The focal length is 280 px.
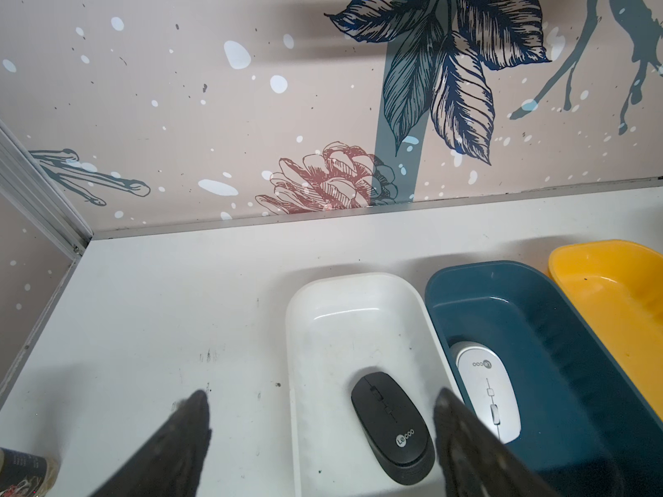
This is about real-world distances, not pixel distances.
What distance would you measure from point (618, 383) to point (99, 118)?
688mm

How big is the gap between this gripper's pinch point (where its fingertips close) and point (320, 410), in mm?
255

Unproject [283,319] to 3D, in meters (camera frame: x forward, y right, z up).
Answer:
(0.388, -0.068, -0.092)

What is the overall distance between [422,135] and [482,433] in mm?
477

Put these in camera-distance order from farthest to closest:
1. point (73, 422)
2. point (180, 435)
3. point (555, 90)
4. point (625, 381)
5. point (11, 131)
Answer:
point (555, 90)
point (11, 131)
point (73, 422)
point (625, 381)
point (180, 435)

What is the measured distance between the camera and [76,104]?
1.183 ft

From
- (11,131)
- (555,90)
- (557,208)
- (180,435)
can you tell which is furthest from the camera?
(557,208)

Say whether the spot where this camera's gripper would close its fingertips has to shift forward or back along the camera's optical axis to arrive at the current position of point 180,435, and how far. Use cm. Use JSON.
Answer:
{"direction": "back", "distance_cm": 2.2}

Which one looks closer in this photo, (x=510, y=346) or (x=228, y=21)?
(x=228, y=21)

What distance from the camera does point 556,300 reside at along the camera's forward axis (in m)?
0.35

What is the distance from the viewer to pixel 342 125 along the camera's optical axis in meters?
0.45

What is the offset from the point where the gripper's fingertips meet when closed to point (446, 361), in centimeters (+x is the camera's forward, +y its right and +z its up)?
(19.8, 12.1, -6.0)

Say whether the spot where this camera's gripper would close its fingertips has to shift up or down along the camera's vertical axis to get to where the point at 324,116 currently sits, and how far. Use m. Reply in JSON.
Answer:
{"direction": "up", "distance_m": 0.242}

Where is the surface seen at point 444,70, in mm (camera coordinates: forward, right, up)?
(413, 165, 245)

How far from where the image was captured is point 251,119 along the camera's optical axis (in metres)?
0.42

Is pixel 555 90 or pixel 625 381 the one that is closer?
pixel 625 381

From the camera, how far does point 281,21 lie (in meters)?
0.34

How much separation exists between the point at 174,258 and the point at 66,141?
0.711 feet

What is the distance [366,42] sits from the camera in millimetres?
371

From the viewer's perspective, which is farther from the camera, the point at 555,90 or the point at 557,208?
the point at 557,208

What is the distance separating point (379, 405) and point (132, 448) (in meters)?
0.27

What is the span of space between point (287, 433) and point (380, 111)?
17.00 inches

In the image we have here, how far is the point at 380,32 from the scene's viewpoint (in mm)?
366

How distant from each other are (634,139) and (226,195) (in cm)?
77.1

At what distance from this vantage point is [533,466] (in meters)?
0.29

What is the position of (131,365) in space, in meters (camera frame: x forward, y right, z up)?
(0.345, -0.253, -0.139)

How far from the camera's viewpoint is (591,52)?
0.42 meters
